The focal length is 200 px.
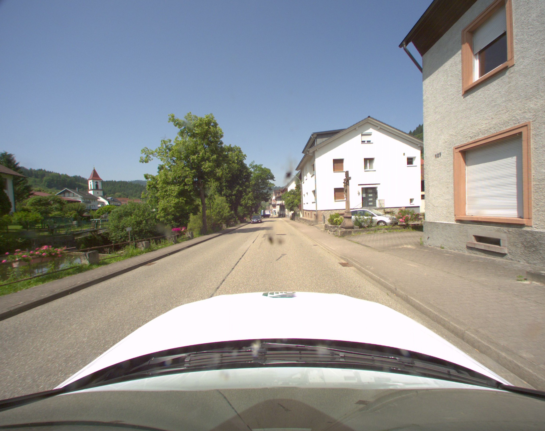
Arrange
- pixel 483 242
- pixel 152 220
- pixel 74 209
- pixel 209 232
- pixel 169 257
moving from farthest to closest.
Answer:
pixel 74 209 > pixel 152 220 > pixel 209 232 > pixel 169 257 > pixel 483 242

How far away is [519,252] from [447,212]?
7.14 ft

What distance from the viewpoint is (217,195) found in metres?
33.7

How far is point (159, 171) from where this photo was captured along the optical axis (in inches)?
700

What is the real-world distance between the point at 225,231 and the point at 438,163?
1737 cm

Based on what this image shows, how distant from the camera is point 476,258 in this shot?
5.19 m

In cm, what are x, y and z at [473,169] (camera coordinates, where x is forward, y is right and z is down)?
(589, 569, -126)

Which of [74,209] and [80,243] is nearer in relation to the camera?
[80,243]

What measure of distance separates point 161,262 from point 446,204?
1002 cm

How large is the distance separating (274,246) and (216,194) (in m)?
27.8

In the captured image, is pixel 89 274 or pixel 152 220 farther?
pixel 152 220

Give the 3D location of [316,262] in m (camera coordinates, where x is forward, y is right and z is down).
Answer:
(6.48, 1.29, 1.52)

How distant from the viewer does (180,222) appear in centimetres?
4070

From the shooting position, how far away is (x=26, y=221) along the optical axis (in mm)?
22391

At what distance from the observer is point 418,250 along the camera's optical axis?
22.7 ft

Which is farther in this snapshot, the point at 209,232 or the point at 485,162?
the point at 209,232

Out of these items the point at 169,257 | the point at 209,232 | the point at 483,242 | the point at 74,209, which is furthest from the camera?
the point at 74,209

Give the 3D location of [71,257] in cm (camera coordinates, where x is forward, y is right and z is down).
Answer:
(731, -734, 154)

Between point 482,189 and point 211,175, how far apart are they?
49.4 ft

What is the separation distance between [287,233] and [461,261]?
11.5m

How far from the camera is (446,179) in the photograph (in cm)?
661

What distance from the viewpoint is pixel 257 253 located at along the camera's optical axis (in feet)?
26.8
